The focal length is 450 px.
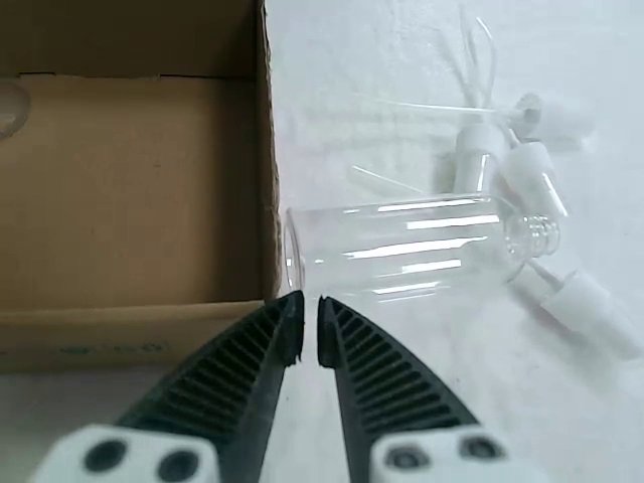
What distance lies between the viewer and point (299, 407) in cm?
17.3

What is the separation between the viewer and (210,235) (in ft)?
0.653

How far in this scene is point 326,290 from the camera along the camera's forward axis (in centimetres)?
19.4

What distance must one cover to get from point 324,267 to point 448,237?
62mm

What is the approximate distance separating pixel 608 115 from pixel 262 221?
0.735 feet

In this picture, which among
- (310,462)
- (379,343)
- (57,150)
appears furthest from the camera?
(57,150)

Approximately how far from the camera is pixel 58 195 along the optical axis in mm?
195

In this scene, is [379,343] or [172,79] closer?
[379,343]

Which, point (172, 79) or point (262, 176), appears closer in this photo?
point (262, 176)

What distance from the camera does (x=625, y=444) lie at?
182mm

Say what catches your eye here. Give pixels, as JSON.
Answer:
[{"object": "capless clear bottle", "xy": [403, 248]}, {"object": "box wall", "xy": [131, 322]}]

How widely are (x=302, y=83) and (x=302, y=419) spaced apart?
17.2 cm

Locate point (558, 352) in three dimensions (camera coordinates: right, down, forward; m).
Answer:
(0.099, 0.048, 0.196)

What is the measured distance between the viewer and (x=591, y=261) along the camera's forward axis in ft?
0.726

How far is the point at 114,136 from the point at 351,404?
0.593 feet

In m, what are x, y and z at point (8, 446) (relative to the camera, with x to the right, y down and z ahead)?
(-0.109, 0.070, 0.153)

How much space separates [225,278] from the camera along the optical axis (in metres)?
0.191

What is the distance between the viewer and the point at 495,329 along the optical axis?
0.197m
